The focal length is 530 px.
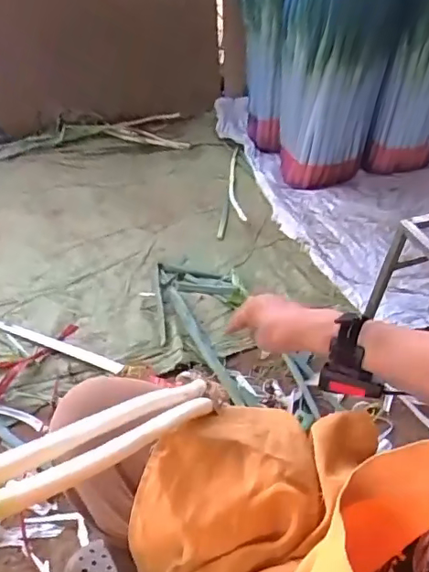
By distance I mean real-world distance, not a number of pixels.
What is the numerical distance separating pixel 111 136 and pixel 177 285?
2.800 ft

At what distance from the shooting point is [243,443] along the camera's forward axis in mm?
460

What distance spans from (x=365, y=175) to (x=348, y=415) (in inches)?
55.09

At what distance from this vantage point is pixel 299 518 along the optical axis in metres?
0.42

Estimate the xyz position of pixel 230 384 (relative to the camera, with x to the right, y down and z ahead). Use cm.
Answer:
(3.5, 20.7, 109.5)

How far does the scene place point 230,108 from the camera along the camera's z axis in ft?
6.86

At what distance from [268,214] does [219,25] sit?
965 millimetres

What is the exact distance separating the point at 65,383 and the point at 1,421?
0.471 ft

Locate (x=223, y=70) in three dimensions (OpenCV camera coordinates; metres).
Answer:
(0.042, -0.875, 2.291)

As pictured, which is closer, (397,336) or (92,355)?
(397,336)

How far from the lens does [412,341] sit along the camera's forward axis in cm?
49.0

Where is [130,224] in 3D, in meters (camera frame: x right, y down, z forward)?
(-0.238, -0.171, 1.563)

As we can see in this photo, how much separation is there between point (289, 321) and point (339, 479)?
173mm

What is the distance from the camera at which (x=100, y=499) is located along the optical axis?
476 mm

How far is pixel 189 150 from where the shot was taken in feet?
6.40

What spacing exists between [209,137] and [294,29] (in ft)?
2.11

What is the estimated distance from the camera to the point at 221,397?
1.688ft

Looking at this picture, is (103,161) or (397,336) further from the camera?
(103,161)

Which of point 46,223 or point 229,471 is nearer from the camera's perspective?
point 229,471

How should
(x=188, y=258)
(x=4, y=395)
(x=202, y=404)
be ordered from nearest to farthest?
(x=202, y=404)
(x=4, y=395)
(x=188, y=258)

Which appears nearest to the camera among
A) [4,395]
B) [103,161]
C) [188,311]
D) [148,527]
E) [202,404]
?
[148,527]

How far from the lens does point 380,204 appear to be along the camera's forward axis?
1690 millimetres

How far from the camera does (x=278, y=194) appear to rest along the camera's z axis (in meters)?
1.66
